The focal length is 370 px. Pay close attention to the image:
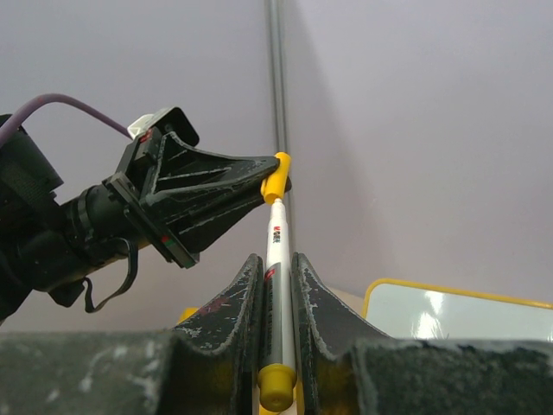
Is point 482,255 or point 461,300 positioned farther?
point 482,255

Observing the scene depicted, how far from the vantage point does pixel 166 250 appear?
0.252 meters

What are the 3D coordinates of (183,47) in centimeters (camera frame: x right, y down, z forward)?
(-18.8, -32.6, 76.5)

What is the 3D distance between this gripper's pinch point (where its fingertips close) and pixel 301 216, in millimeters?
868

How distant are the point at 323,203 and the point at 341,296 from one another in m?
0.241

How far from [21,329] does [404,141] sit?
77.9cm

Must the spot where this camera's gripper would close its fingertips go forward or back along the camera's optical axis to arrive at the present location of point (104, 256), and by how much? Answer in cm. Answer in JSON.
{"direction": "forward", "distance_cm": 12.6}

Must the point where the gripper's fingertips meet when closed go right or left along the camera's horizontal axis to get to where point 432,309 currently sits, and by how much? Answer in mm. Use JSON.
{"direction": "right", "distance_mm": 182}

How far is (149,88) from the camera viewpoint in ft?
2.372

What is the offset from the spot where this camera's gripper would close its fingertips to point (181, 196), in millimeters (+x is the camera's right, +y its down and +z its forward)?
(-60, -28, 81)

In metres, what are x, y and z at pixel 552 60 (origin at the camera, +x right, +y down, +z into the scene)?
(0.436, -0.231, 0.568)

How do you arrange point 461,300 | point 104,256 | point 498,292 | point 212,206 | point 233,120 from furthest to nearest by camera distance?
1. point 233,120
2. point 498,292
3. point 461,300
4. point 104,256
5. point 212,206

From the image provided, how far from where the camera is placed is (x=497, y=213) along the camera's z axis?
674 millimetres

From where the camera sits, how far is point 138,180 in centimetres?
26.2

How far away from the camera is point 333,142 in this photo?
2.920 ft

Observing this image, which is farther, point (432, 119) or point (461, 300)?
point (432, 119)

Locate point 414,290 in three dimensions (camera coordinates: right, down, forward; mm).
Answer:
(169, 101, 449)

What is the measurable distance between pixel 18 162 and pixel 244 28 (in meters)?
0.731

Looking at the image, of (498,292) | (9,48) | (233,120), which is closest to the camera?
(9,48)

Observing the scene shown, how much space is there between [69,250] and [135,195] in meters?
0.083

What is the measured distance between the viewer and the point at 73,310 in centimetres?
67.4

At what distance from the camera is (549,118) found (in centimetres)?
58.9

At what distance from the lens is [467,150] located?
686 millimetres

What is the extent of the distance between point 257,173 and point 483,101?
0.593m

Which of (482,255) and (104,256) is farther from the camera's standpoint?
(482,255)

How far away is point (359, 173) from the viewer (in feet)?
2.818

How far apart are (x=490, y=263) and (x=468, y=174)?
0.178 meters
